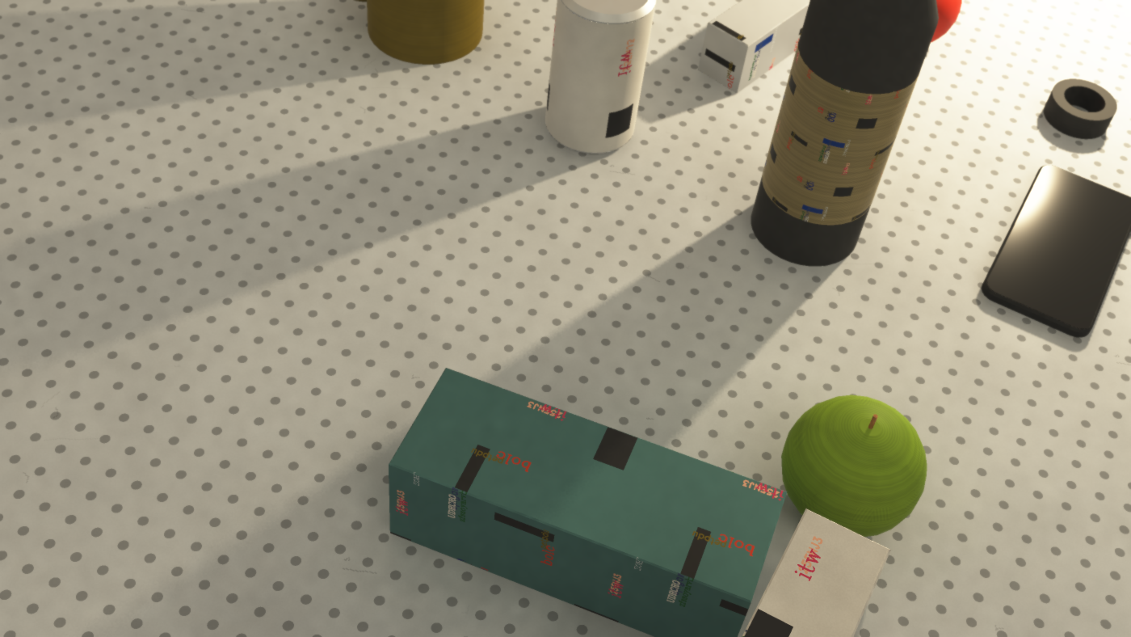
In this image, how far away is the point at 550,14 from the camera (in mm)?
1050

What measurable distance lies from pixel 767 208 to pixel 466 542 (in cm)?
32.5

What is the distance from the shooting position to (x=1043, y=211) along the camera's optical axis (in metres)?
0.934

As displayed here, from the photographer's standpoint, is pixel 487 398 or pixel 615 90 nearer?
pixel 487 398

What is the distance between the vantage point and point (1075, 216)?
0.934m

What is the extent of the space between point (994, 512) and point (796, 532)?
0.269 m

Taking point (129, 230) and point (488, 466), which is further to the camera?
point (129, 230)

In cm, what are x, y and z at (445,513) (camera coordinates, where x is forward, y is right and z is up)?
(68.4, -6.3, -10.3)

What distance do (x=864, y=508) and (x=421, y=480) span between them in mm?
237

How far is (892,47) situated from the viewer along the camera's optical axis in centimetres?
75.0

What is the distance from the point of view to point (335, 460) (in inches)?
29.54

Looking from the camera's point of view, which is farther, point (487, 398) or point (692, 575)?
point (487, 398)

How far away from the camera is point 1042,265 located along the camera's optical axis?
897 millimetres

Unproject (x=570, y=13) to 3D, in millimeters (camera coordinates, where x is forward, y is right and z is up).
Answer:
(860, 3, 202)

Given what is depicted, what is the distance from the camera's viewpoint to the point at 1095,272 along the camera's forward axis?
897mm

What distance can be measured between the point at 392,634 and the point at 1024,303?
1.558ft

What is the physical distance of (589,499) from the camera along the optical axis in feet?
2.188

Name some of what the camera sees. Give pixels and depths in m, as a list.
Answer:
- box (582, 511): 0.662 m
